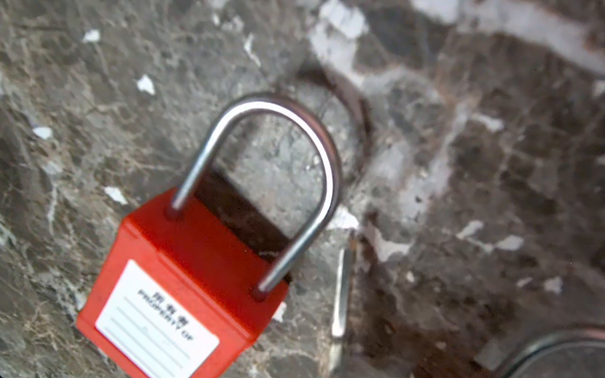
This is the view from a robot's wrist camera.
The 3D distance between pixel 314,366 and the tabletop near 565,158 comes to 3.2 inches.
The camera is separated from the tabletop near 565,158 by 2.8 inches.
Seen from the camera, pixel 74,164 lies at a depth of 4.7 inches.
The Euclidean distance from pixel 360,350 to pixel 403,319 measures 0.6 inches.
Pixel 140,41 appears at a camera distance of 3.8 inches.
